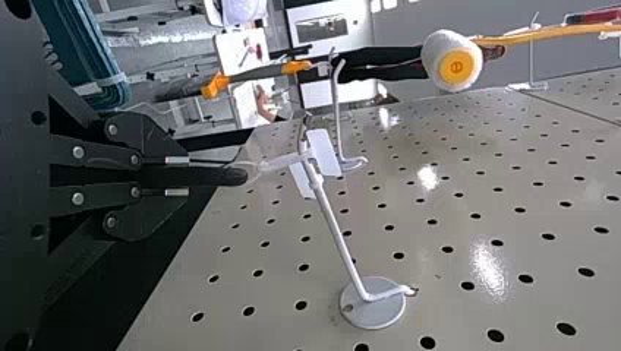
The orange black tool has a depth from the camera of 43.6 cm.
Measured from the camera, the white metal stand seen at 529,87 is 45.9 cm away.
